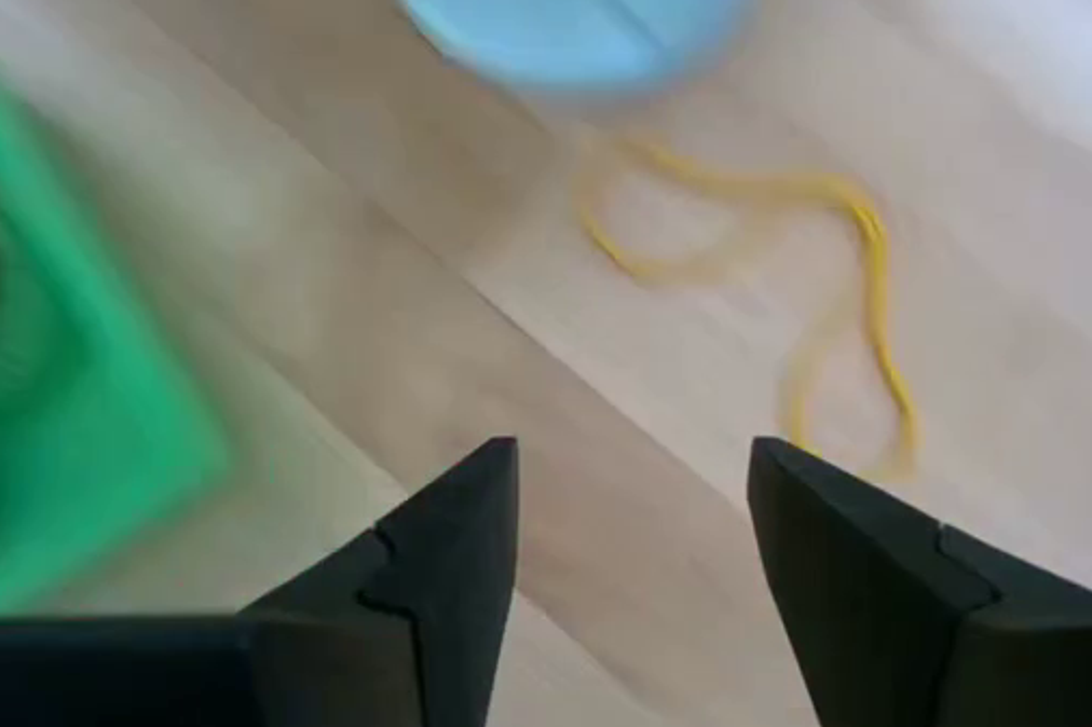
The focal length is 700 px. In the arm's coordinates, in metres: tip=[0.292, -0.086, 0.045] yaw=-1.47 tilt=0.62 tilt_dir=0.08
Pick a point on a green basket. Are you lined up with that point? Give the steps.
Green basket: pixel (78, 432)
Spot straight below the gripper: (617, 493)
Gap right in the picture: about -0.127 m
Gap up in the picture: about 0.013 m
Picture right, in the arm's axes = (cos(yaw), sin(yaw)) = (cos(-1.47), sin(-1.47)) = (0.101, -0.995)
Picture up, in the arm's axes = (-sin(yaw), cos(yaw)) = (0.995, 0.101)
Move = gap right * picture right + gap up * picture up = -0.127 * (0.101, -0.995) + 0.013 * (0.995, 0.101) = (0.000, 0.128) m
New position = tip + move = (0.292, -0.086) + (0.000, 0.128) = (0.292, 0.042) m
Distance to move = sqrt(0.000^2 + 0.128^2) = 0.128 m
Lined up (within 0.02 m)? 0.128 >= 0.02, so no
